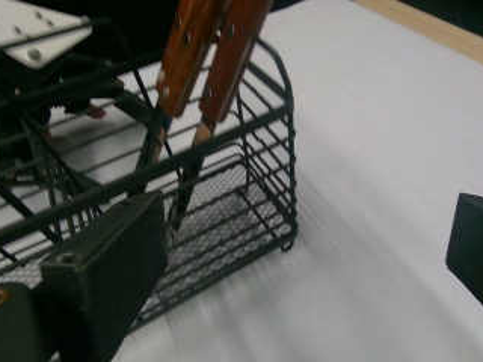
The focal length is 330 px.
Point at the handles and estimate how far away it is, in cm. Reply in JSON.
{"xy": [230, 46], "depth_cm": 12.7}
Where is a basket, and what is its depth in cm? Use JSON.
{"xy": [257, 122], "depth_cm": 13.0}
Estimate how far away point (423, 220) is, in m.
0.24
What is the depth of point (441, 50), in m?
0.39
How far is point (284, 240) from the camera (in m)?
0.21
